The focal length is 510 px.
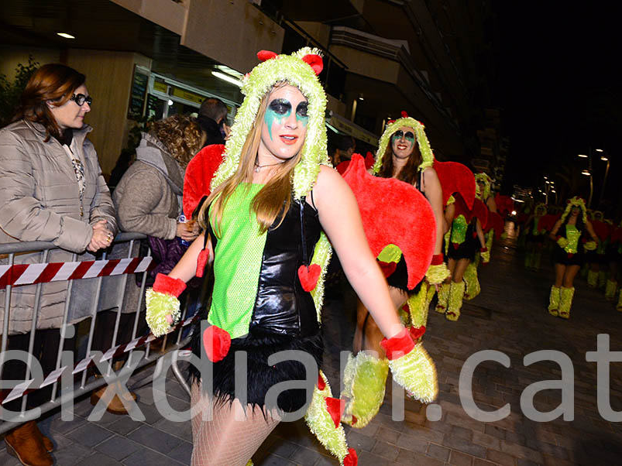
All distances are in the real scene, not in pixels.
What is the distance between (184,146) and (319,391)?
7.84 ft

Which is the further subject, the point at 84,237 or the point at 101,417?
the point at 101,417

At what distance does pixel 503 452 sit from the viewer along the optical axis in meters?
4.27

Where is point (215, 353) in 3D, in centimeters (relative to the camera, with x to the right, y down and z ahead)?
(-38, 48, 200)

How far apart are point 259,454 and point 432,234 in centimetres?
204

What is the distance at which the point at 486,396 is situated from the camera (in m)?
5.47

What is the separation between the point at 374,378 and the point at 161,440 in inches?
64.1

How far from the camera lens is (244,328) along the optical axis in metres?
2.06

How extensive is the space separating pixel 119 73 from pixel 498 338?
9.97 meters

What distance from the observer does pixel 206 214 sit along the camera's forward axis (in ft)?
7.60

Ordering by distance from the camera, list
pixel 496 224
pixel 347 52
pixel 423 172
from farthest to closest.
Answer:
pixel 347 52
pixel 496 224
pixel 423 172

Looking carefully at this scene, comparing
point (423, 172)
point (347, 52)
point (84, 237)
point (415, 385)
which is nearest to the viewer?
point (415, 385)

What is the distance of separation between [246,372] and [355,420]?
94.6 inches

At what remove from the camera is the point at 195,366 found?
218 cm

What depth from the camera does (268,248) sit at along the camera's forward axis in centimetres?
205

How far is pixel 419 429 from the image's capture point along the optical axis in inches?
176

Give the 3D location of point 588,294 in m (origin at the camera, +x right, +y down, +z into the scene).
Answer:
(7.92, 1.76, 14.77)

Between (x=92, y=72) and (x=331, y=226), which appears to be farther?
(x=92, y=72)

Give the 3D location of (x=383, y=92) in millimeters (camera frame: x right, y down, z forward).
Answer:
(3029, -5923, 21532)

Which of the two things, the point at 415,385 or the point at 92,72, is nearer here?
the point at 415,385

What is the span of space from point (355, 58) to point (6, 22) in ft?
38.7

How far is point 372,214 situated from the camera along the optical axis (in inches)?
107

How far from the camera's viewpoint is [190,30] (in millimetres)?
10084
